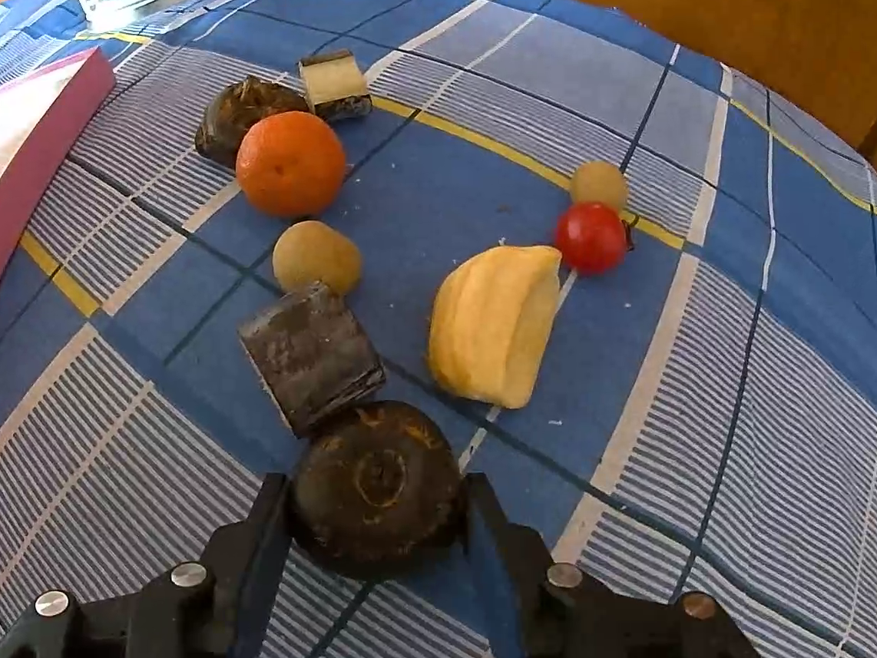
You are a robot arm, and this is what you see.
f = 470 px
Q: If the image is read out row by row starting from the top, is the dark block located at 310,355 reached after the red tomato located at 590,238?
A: Yes.
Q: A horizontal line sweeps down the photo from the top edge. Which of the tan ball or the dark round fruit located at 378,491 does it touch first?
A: The tan ball.
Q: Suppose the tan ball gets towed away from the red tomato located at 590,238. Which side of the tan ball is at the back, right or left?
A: Right.
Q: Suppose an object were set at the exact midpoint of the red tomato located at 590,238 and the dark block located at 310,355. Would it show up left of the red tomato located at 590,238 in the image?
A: Yes.
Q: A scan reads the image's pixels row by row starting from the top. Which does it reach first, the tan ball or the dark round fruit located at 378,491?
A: The tan ball.
